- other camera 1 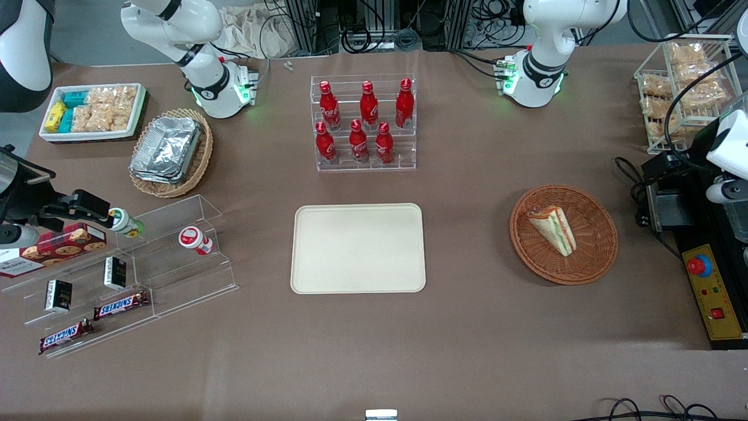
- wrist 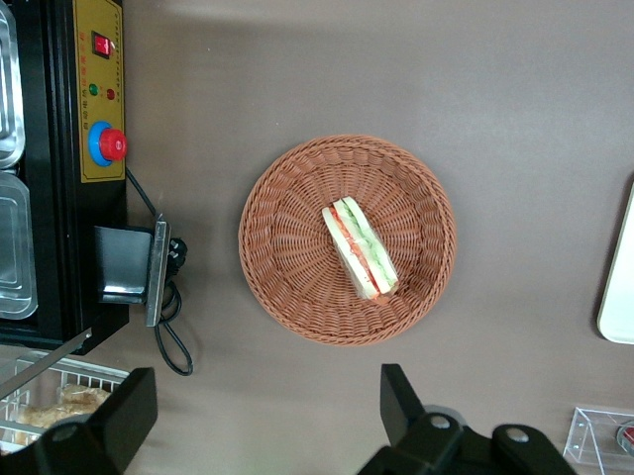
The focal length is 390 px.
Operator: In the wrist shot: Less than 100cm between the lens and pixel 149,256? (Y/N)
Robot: Y
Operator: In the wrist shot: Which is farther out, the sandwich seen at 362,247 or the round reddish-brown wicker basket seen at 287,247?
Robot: round reddish-brown wicker basket
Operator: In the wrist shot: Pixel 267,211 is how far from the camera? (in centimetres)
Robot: 54.6
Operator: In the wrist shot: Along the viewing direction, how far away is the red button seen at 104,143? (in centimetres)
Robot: 48.8
